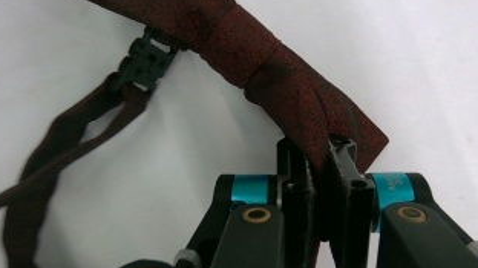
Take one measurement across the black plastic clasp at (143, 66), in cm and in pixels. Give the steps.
True size ≈ 1.3 cm
Edges: (126, 55), (161, 77)
Size in the image = sqrt((161 - 126)^2 + (77 - 55)^2) = 41 px
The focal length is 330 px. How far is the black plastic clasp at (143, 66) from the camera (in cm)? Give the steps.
Depth = focal length * true size / size in the image = 330 * 1.3 / 41 = 10.5 cm
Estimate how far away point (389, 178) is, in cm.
8.6
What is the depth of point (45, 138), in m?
0.107
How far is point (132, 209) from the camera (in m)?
0.110
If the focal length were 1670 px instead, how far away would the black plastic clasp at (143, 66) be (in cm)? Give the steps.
Depth = focal length * true size / size in the image = 1670 * 1.3 / 41 = 53.0 cm
